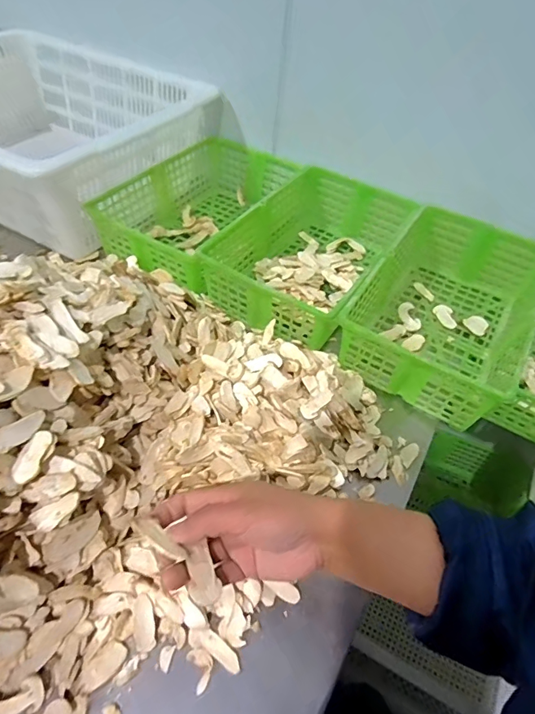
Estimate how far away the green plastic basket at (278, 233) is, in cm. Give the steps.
Edge pixels: (348, 178), (246, 325)
Physical size ≈ 28.2 cm
Size in pixels = √((348 - 246)² + (325 - 178)²) = 179 px
Focal length ≈ 440 px
Distance = focal length · physical size / size in pixels = 440 · 28.2 / 179 = 69.3 cm
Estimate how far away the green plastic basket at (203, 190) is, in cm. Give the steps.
Edge pixels: (85, 208), (300, 168)
Physical size ≈ 38.4 cm
Size in pixels = √((300 - 85)² + (208 - 168)²) = 219 px
Distance = focal length · physical size / size in pixels = 440 · 38.4 / 219 = 77.2 cm
